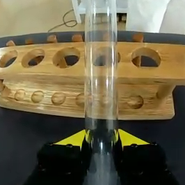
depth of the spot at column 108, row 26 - 90 mm
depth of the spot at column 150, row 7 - 488 mm
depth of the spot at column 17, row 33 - 1640 mm
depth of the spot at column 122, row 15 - 1373 mm
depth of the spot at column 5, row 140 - 171 mm
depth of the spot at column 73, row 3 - 1270 mm
